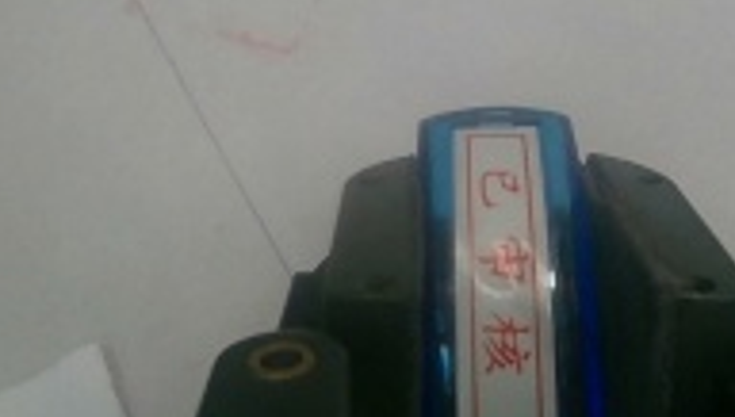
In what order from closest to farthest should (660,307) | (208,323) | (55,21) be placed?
1. (660,307)
2. (208,323)
3. (55,21)

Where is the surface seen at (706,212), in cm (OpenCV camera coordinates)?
(6.7, 0.1, 16.0)

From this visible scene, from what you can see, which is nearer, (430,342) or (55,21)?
(430,342)

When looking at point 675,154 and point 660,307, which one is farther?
point 675,154

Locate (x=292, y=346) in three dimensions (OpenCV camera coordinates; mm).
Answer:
(-6, 12, 74)

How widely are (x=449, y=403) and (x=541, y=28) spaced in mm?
118

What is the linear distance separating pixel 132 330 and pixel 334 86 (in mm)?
65

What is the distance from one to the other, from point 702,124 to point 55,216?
0.443 feet

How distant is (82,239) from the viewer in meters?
0.17

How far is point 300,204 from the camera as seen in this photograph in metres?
0.17

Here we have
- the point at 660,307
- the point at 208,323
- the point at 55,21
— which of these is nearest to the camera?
the point at 660,307

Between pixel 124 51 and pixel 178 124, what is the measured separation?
2.4 cm

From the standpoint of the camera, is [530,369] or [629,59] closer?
[530,369]

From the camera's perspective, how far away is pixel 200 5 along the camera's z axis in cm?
19.4

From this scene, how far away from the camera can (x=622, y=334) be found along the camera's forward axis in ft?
0.27

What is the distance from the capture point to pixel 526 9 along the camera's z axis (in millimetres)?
184

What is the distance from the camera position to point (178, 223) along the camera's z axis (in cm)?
17.2

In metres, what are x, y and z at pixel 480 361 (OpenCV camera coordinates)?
(0.012, 0.016, 0.085)

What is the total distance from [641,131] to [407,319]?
111 mm

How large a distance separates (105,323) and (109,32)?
0.07m

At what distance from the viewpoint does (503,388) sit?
8.4 cm

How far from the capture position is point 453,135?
0.314ft

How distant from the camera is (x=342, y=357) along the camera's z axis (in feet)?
0.24
